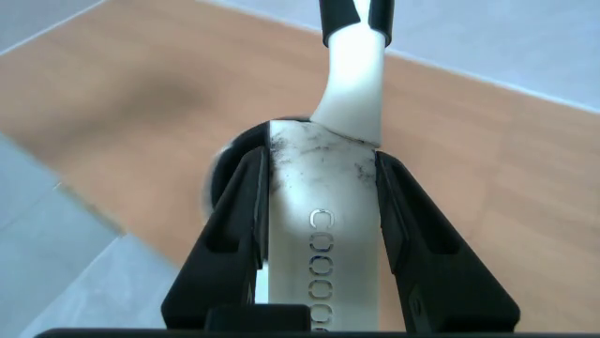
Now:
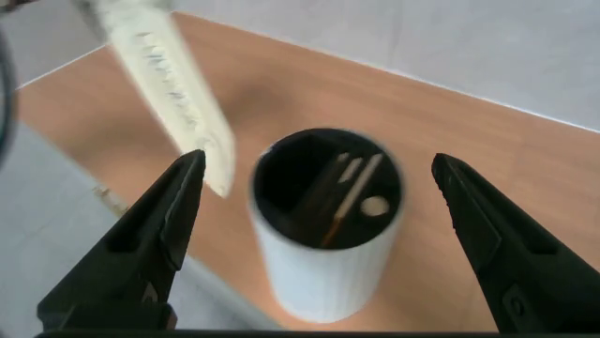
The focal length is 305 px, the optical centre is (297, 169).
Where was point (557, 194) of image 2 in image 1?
[545, 176]
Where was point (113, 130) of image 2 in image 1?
[76, 119]
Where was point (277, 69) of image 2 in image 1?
[252, 46]
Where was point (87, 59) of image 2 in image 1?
[44, 39]
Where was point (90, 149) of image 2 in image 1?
[50, 141]
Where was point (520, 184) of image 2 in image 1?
[508, 166]
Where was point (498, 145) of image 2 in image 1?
[485, 125]
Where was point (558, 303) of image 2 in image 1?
on the gripper
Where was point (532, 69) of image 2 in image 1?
[523, 41]
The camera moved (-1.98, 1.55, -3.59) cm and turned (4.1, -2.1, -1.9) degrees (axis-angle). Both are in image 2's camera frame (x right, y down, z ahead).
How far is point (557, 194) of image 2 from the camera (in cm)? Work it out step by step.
In image 1: (545, 176)
Lens distortion: small
Corrected for the turn = (545, 176) rotated by (-4.1, 2.1, 1.9) degrees = (565, 207)
Disparity in y = 207 − 194 = 13 px
Pixels from centre = 207 − 169 = 38 px
Depth = (focal length × move down − pixels from centre × move ahead) ÷ disparity = (305 × 1.55 − 38 × (-3.59)) ÷ 13 = (472.75 − (-136.42)) ÷ 13 = 609.17 ÷ 13 = 46.9 cm
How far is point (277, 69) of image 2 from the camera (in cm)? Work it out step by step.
In image 1: (252, 46)
Lens distortion: small
Corrected for the turn = (252, 46) rotated by (-4.1, 2.1, 1.9) degrees = (268, 70)
Disparity in x = 268 − 277 = -9 px, too small to triangulate
Depth ≈ 81.1 cm
